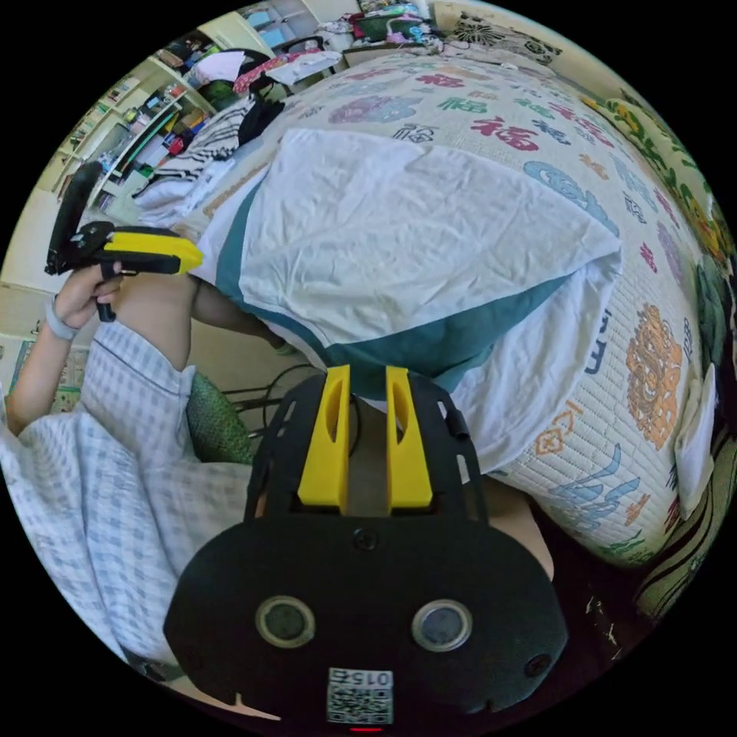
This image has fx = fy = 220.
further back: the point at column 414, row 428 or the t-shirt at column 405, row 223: The t-shirt at column 405, row 223
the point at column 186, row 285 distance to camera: 27.0 cm
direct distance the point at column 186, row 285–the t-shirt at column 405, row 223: 36.5 cm
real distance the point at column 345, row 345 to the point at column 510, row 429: 15.7 cm
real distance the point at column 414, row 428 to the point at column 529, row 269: 15.7 cm
